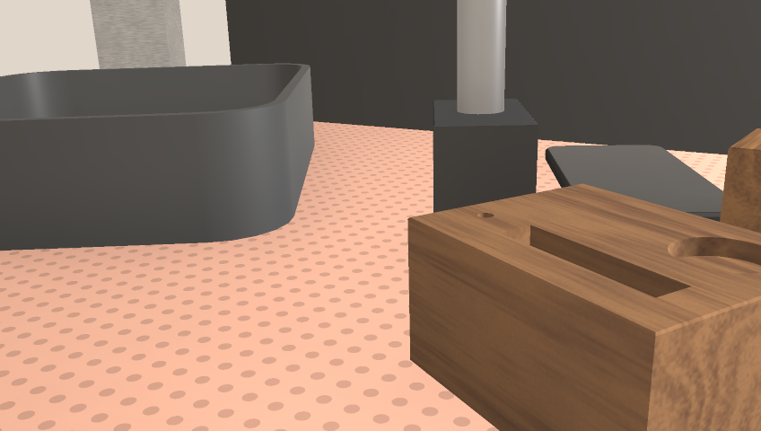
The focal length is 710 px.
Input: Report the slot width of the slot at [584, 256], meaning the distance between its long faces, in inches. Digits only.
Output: 0.4
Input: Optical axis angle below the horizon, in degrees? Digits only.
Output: 17
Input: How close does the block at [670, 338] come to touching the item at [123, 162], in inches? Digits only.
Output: 5.5
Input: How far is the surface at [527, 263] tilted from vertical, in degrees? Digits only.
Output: 90
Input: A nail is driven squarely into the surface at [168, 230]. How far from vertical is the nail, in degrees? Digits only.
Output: 90
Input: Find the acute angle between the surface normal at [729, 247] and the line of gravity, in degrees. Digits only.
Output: 90
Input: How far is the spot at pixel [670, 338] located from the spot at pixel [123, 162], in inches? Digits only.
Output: 9.9
